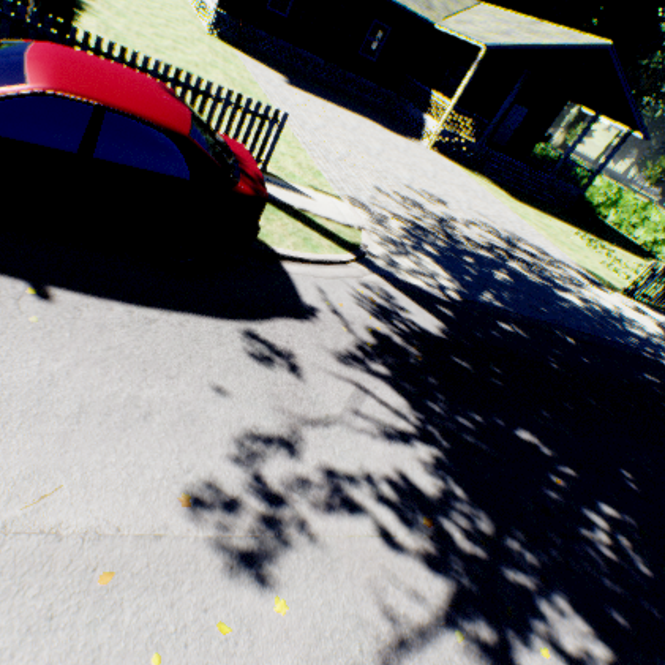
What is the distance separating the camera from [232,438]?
4344 mm

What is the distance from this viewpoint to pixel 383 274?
8.97m

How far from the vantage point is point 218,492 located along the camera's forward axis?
12.6ft

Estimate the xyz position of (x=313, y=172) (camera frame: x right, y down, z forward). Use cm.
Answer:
(-51, -384, 1213)

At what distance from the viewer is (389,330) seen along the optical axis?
7357 millimetres

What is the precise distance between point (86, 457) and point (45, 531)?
62 centimetres

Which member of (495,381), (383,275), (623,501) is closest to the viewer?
(623,501)

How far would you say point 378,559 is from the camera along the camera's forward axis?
412 cm

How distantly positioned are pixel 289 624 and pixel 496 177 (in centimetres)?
2629

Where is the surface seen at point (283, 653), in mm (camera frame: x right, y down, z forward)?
(-321, 2012, 3177)

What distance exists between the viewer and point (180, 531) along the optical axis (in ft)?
11.3

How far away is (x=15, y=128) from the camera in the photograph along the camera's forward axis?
14.5 ft

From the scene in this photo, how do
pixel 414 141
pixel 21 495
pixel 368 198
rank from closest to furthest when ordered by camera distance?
pixel 21 495
pixel 368 198
pixel 414 141

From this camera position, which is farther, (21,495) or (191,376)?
(191,376)

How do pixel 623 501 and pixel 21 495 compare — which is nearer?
pixel 21 495

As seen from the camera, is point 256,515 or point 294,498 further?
point 294,498

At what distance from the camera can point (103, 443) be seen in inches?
144

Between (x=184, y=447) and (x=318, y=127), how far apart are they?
1488 cm

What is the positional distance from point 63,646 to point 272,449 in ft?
7.18

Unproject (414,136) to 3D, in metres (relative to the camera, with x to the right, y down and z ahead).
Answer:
(3.83, -9.47, 24.94)

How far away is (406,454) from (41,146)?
4746 millimetres

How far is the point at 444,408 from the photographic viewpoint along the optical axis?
6.41 meters

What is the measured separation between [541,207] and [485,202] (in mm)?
6928
